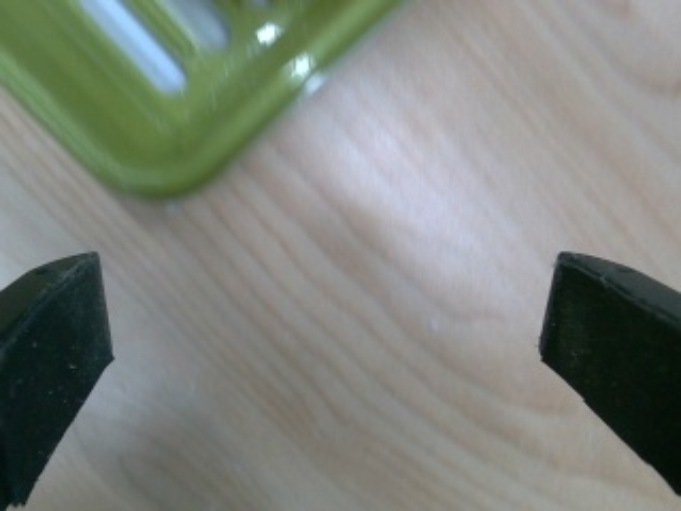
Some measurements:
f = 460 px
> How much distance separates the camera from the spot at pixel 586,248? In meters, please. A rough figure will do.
around 0.17 meters
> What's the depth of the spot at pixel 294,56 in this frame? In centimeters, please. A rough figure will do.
around 12 centimeters
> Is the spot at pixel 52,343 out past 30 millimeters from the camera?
yes
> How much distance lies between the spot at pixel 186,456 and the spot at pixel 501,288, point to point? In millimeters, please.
around 126 millimeters
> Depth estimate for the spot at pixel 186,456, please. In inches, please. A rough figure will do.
around 6 inches
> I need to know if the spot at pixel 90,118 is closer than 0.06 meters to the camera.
no
